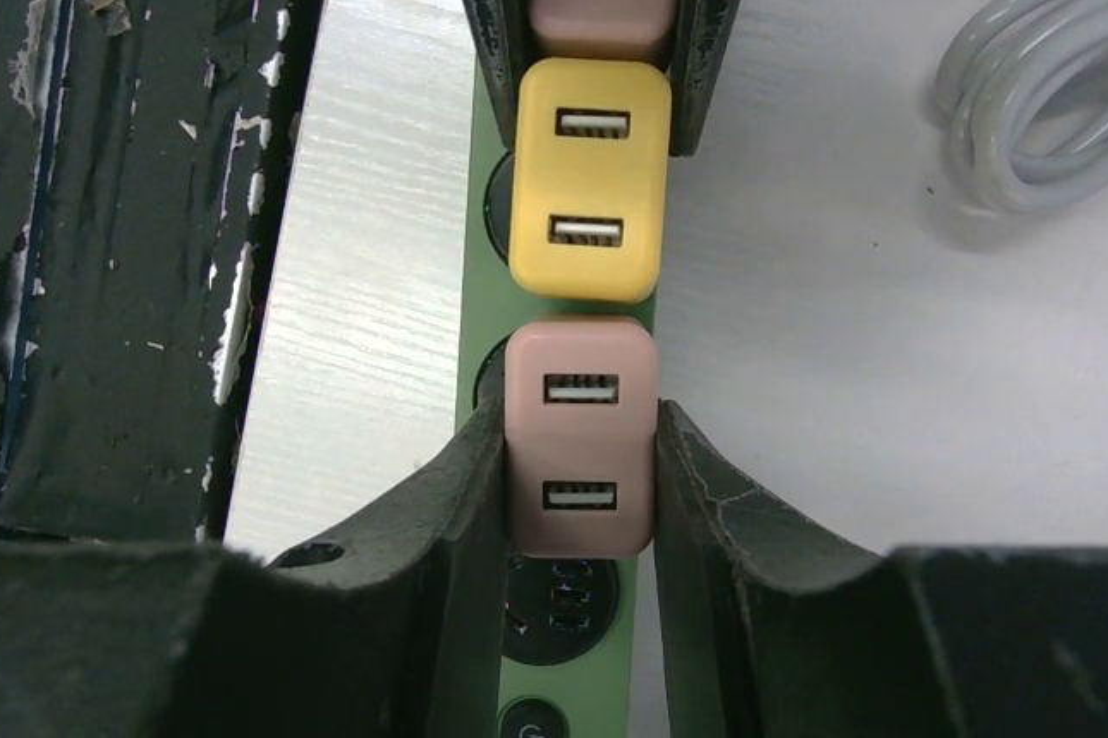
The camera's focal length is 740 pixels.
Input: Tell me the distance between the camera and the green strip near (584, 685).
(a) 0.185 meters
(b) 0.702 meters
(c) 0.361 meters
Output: a
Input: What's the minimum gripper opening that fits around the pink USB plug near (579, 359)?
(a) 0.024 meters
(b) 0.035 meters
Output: a
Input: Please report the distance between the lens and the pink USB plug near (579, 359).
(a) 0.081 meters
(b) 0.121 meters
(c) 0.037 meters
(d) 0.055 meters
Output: b
